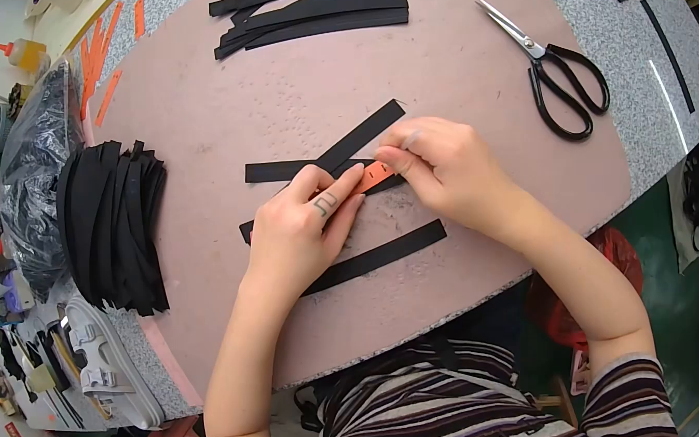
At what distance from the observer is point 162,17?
13.32 inches

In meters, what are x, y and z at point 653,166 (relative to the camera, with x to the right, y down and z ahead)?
(0.401, -0.067, 0.272)

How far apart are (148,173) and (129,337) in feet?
0.885

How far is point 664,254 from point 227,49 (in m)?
1.757

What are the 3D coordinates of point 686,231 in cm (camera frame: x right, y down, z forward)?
(162.3, 8.4, 87.8)

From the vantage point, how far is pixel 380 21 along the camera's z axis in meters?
0.301

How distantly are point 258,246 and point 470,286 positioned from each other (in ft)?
0.725

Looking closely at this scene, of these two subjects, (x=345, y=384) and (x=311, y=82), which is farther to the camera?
(x=345, y=384)

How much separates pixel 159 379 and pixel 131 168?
0.322 metres

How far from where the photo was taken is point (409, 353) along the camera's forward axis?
1.298 ft

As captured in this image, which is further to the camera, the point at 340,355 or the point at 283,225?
the point at 340,355

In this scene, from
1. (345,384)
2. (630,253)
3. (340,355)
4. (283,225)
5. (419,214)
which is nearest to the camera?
(283,225)

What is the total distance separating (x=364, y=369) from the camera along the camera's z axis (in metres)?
0.411

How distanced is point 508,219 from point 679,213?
1.542 m

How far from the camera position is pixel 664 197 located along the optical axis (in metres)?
0.894

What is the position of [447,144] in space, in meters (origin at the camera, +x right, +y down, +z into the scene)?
(0.070, -0.054, 0.219)

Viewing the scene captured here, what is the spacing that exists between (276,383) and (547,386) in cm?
126.6

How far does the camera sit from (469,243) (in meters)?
0.315

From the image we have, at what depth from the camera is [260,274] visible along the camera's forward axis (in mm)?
270

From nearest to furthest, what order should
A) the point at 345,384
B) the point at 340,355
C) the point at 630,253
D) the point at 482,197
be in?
the point at 482,197, the point at 340,355, the point at 345,384, the point at 630,253

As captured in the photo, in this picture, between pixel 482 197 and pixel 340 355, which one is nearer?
pixel 482 197

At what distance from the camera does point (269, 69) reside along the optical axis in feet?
1.063

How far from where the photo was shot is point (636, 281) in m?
0.848
